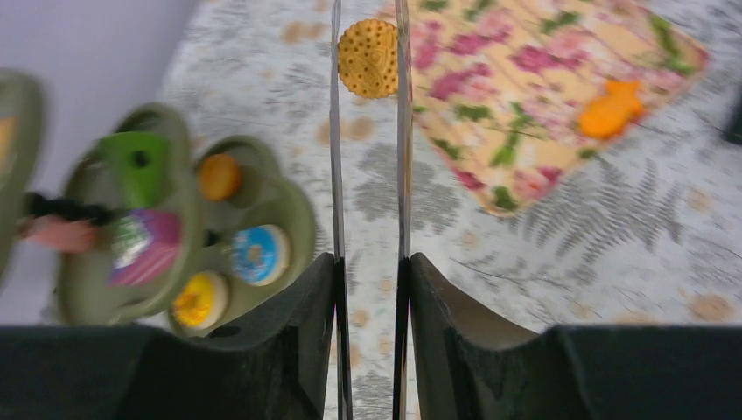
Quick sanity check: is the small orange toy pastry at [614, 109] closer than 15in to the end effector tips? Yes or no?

yes

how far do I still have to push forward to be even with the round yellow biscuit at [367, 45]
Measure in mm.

~93mm

